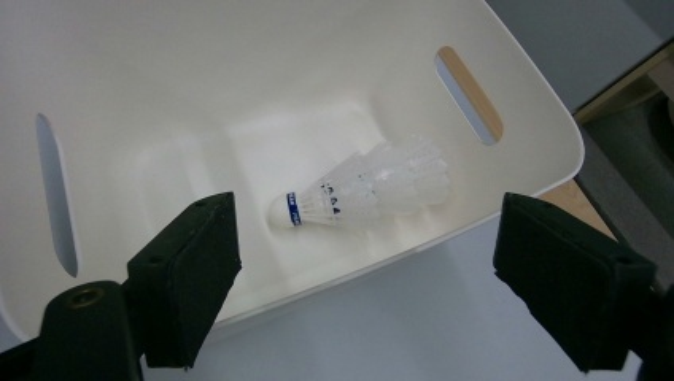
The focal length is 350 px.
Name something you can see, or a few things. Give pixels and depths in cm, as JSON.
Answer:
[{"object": "shuttlecock", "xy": [361, 191], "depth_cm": 30.1}]

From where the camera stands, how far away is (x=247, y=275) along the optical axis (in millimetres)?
252

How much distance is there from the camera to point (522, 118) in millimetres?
215

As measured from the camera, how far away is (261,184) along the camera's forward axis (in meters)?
0.284

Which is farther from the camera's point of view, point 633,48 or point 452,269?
point 633,48

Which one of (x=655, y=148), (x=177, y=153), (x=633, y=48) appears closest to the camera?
(x=177, y=153)

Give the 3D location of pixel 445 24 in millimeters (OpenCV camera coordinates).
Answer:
(79, -119, 247)

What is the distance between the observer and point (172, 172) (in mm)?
270

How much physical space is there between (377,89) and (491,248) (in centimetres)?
18.1

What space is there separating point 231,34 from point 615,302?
0.240 metres

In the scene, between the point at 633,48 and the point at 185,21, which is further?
the point at 633,48

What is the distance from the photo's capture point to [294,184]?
29.1 centimetres

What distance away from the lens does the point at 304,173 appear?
0.298m

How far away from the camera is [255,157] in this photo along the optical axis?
0.292 meters

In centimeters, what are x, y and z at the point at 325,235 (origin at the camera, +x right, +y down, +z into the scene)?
(-0.9, 3.7, 27.9)

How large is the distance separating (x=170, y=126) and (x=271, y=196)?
95 millimetres

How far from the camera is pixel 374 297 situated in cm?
27.2

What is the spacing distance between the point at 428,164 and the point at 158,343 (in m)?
0.252
